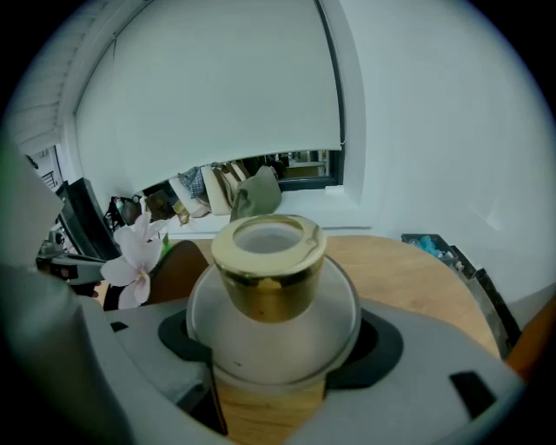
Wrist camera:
Work out whether point (212, 148) or point (246, 181) is the more distant one.
=> point (212, 148)
Order point (284, 189) and point (299, 110) by distance to the camera: which is closest?
=> point (299, 110)
Please report the distance between the lens and point (207, 203). Answer in millimeters.
=> 649 millimeters
Is point (324, 107) less than 870 millimeters out from the lens?
=> yes
Along the viewing direction, how far away is point (279, 110), in millimeters?
=> 520 millimeters
distance from point (279, 110) to point (284, 189), in millimeters?
=> 471 millimeters
